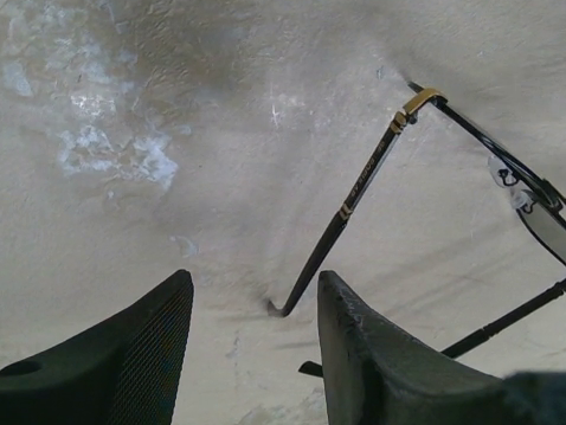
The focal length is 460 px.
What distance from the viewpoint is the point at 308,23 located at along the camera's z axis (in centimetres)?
15.4

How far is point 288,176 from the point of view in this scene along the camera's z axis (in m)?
0.19

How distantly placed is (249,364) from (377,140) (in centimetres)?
15.6

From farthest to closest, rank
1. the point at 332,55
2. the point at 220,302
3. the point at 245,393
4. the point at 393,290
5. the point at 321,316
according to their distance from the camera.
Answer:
the point at 245,393, the point at 393,290, the point at 220,302, the point at 332,55, the point at 321,316

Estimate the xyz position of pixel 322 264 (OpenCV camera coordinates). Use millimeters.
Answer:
(20, 26, 230)

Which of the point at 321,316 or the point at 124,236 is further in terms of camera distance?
the point at 124,236

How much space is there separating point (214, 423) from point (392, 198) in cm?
20.0

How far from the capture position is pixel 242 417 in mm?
311

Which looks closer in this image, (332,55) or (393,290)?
(332,55)

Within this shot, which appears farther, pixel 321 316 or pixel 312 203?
pixel 312 203

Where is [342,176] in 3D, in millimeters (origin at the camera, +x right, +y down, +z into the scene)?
(26, -15, 198)

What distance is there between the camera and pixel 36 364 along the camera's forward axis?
75 mm

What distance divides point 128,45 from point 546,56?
0.16m

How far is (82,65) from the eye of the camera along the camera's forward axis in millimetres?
148

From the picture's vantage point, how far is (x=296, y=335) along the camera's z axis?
0.865 ft

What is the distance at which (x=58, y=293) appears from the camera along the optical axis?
0.21 m

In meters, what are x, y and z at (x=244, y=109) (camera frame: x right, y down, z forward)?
(-0.014, -0.038, 0.169)

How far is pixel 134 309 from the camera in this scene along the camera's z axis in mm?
106

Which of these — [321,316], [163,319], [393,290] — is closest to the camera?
[163,319]

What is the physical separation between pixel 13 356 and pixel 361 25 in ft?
0.73

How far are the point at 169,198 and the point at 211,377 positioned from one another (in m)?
0.13

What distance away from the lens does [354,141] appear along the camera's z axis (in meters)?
0.19

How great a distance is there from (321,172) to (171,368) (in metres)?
0.11
